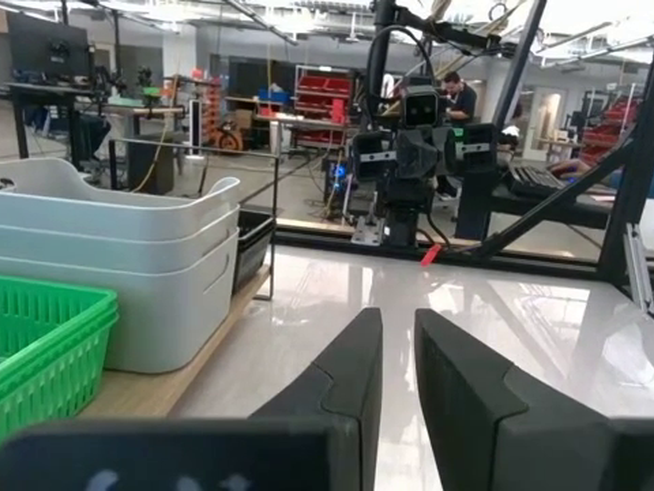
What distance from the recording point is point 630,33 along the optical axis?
3306mm

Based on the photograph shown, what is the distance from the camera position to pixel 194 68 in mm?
3993

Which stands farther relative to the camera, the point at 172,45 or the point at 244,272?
the point at 172,45

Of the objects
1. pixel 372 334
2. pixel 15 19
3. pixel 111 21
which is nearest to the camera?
pixel 372 334

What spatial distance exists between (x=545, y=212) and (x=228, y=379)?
0.590 meters

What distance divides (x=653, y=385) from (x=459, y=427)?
0.483 m

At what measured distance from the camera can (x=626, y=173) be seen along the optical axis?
66.5cm

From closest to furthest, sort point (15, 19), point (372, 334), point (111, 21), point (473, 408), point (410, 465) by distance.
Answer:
1. point (473, 408)
2. point (372, 334)
3. point (410, 465)
4. point (15, 19)
5. point (111, 21)

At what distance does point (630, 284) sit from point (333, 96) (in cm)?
358.8

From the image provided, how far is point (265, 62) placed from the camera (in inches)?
157.00

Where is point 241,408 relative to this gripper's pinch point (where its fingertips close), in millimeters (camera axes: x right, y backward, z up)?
(-83, -233, -105)

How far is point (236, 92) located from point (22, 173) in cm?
389.4

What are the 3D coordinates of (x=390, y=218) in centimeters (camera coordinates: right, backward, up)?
(10.8, -74.4, 4.5)

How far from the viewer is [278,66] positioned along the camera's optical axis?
157.09 inches

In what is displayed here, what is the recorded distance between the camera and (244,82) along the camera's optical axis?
4.014m

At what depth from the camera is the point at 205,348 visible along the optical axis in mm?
381

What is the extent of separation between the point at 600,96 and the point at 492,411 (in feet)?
13.741

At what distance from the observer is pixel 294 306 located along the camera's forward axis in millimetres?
511

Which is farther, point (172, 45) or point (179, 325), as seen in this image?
point (172, 45)

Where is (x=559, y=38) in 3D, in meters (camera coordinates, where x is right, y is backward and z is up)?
(1.869, -3.410, 1.663)

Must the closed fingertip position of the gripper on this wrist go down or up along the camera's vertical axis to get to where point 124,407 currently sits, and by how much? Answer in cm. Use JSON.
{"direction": "down", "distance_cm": 9.3}

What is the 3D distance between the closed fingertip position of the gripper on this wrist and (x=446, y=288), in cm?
52.0

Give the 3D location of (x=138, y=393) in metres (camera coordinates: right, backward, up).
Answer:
(-0.137, -0.330, -0.108)

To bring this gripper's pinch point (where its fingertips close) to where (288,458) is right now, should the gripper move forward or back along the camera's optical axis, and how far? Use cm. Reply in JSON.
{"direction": "back", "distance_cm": 7.3}

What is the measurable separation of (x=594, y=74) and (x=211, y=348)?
4045 millimetres

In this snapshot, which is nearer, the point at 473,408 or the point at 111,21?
the point at 473,408

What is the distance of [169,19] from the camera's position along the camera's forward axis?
3879mm
